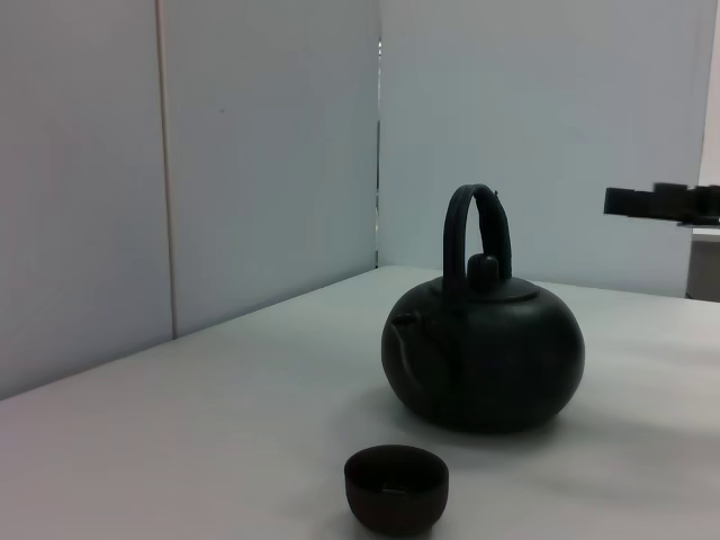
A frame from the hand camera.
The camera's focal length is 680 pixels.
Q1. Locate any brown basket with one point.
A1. not in this picture

Q2. Quick one: pixel (73,521) nearer the lens than pixel (162,91)? (yes/no)
A2. yes

